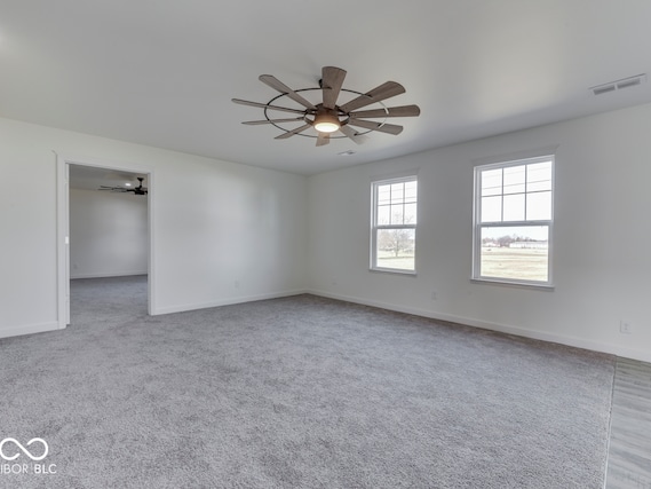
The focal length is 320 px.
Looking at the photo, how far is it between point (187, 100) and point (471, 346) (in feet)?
13.3

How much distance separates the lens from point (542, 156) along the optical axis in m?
3.84

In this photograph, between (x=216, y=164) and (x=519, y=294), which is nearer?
(x=519, y=294)

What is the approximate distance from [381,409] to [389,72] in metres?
2.68

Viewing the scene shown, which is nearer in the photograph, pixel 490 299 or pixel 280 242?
pixel 490 299

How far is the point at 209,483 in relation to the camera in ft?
5.34

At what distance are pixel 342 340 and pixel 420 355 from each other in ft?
3.09

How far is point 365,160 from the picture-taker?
18.9 ft

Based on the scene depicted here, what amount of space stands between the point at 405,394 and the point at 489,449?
29.5 inches

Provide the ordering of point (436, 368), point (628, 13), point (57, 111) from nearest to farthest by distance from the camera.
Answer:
point (628, 13) < point (436, 368) < point (57, 111)

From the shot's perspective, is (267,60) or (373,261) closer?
(267,60)

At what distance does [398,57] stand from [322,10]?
2.53 ft

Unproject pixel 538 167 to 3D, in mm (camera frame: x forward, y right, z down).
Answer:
(3949, 2674, -962)

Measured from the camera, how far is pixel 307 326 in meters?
4.46

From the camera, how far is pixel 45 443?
1.96 m

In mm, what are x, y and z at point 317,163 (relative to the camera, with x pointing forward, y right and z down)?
(5941, -137, -1490)

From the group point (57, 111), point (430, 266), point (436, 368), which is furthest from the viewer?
point (430, 266)

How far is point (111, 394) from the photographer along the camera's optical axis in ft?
8.43

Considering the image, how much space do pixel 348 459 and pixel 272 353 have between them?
1.80 metres

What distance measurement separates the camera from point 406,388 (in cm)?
263

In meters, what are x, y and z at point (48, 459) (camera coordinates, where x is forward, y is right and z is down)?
(1.83, -1.50, 1.17)

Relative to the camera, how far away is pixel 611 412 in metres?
2.24

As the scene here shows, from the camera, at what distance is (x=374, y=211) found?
585 centimetres
